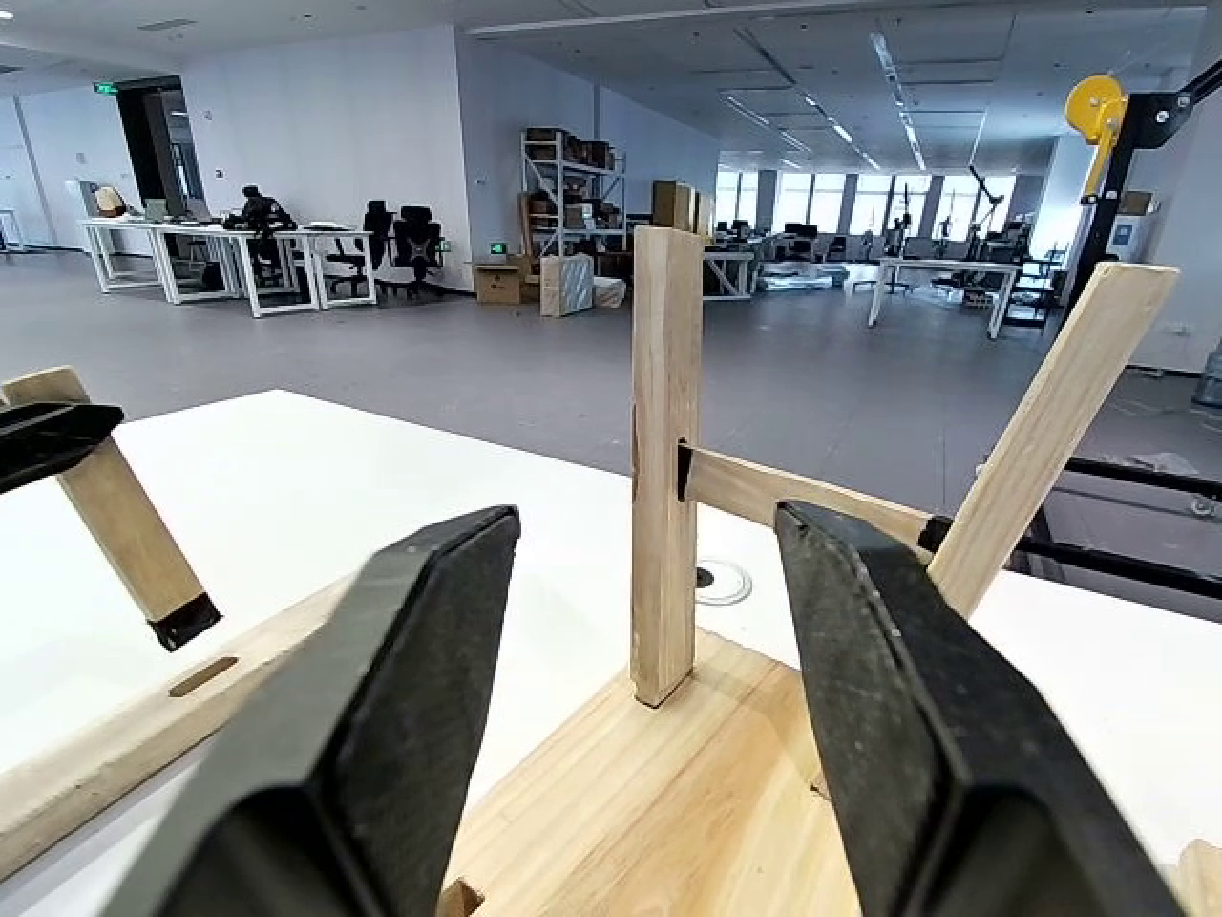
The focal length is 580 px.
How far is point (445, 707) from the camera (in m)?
0.073
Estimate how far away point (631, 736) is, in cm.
26.6
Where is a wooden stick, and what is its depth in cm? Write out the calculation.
Position in the image: (669, 306)
Edge pixels: (659, 704), (669, 230)
Apparent span = sqrt((669 - 659)^2 + (704 - 230)^2) = 474 px
Physical span: about 21.5 cm
Distance from the camera = focal length * physical span / apparent span = 580 * 21.5 / 474 = 26.3 cm
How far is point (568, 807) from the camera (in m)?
0.233
